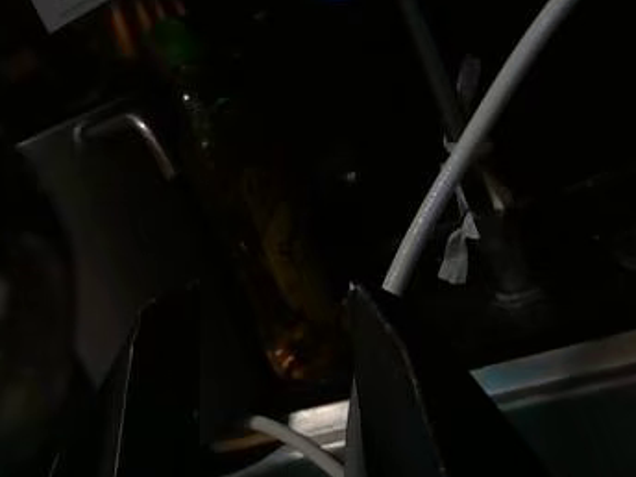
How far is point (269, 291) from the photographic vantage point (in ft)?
1.706

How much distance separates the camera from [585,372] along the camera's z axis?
46.4 centimetres

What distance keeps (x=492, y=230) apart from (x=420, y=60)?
0.114m

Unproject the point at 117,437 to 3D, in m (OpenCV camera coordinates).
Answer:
(-0.020, 0.020, 0.072)

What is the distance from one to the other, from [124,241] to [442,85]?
223 millimetres

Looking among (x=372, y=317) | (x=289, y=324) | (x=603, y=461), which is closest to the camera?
(x=372, y=317)

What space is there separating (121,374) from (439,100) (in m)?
0.424

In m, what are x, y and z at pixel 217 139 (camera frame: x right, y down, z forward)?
(-0.069, -0.067, 0.499)

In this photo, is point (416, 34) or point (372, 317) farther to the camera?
point (416, 34)

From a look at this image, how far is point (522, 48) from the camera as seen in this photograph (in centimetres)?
36.9

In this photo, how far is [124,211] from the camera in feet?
1.502

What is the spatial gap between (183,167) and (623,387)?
300mm

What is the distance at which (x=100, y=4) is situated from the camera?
1.846 ft

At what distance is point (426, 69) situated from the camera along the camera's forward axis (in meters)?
0.475

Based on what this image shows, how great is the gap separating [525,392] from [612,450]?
0.176 feet

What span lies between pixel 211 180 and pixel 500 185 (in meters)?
0.186

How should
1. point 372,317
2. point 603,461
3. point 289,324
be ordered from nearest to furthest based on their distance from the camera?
point 372,317 < point 603,461 < point 289,324

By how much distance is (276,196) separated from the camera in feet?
1.708

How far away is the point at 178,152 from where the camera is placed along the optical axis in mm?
502

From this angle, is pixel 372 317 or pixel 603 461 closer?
pixel 372 317

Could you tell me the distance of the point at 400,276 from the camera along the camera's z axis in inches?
15.36

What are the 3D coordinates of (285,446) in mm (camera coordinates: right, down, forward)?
(-24, 142, 517)
